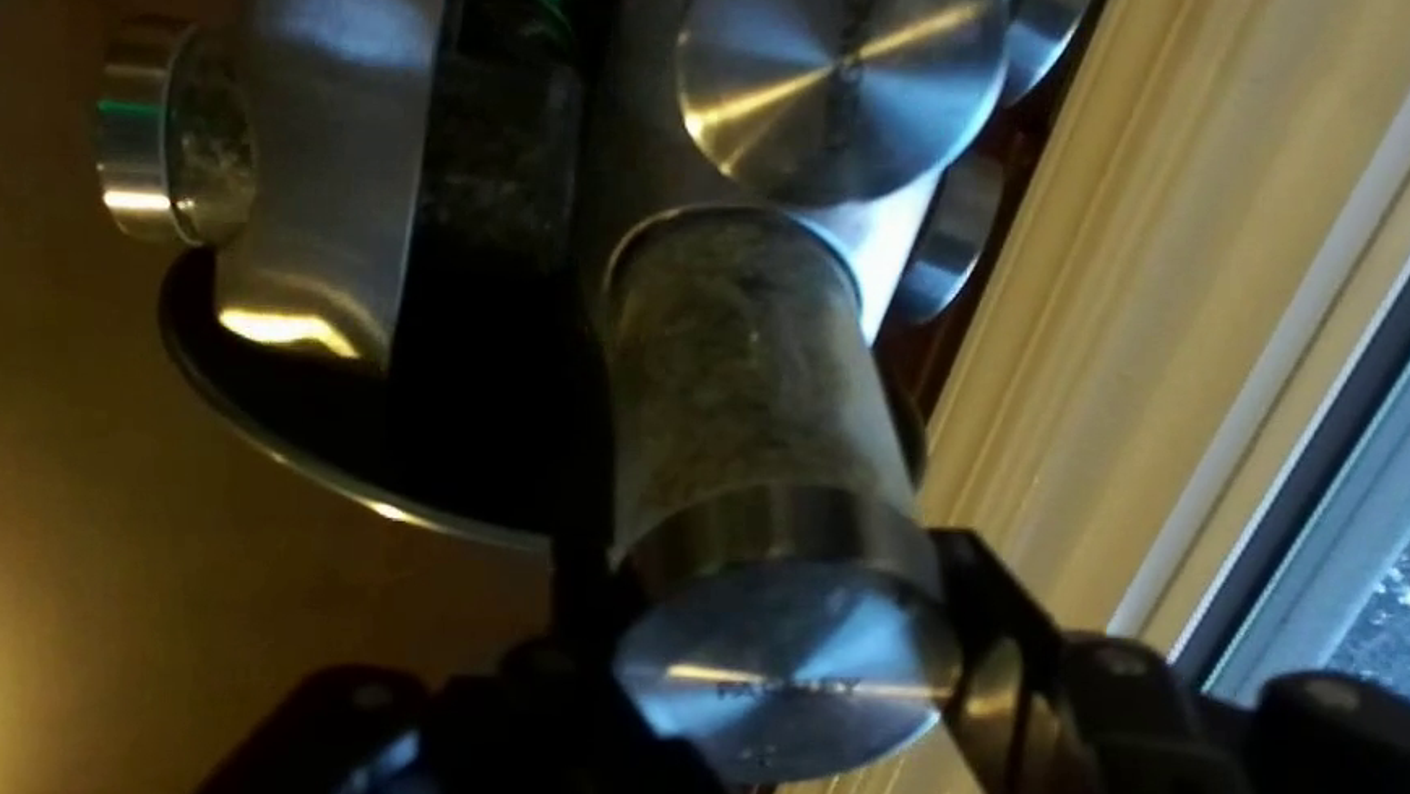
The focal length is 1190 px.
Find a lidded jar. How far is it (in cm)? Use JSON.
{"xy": [844, 65], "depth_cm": 17.1}
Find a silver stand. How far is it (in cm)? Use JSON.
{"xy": [341, 98], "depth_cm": 20.0}
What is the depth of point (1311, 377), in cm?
35.1
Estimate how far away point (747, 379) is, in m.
0.160
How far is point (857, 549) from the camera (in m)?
0.137
